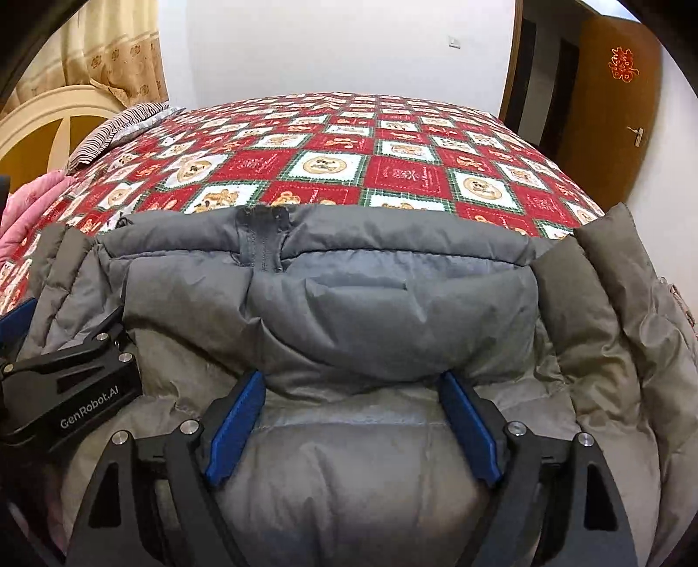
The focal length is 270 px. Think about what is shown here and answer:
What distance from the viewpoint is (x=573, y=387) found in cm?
8.5

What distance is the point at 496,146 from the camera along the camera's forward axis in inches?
17.30

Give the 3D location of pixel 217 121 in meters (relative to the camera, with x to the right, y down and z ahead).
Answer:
(-0.381, -0.508, 0.567)

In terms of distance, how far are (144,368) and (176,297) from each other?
0.037 m

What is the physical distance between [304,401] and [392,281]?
59 mm

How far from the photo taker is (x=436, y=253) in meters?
0.117

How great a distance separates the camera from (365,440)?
81 millimetres

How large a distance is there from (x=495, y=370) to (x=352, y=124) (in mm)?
537

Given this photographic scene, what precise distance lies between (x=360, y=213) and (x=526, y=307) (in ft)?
0.297

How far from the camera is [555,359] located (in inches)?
3.88

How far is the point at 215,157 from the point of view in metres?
0.333

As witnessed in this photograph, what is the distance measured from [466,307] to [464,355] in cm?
1.9

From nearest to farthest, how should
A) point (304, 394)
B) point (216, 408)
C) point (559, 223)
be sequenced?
point (216, 408)
point (304, 394)
point (559, 223)

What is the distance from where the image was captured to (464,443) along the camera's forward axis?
0.236 ft

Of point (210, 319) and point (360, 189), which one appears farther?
point (360, 189)

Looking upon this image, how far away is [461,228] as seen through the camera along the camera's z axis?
12.3 centimetres

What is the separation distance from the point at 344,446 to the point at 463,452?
1.54 inches

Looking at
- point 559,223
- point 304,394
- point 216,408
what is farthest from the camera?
point 559,223

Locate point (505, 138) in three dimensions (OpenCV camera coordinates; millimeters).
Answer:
(387, -405, 502)

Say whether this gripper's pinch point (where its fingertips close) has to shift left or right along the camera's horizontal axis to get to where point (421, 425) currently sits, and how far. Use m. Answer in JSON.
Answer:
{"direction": "right", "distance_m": 0.024}

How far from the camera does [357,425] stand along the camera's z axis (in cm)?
8.9

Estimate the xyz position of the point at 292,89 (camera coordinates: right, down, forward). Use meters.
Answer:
(-0.459, -1.628, 1.560)

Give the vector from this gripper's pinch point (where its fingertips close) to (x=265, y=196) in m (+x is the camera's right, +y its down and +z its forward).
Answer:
(-0.091, -0.144, 0.124)

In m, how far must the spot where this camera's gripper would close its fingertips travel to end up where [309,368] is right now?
0.037

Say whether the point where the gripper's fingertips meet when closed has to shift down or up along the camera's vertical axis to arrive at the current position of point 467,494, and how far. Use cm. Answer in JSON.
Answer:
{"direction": "down", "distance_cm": 1.9}

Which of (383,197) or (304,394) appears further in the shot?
(383,197)

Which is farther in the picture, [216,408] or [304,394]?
[304,394]
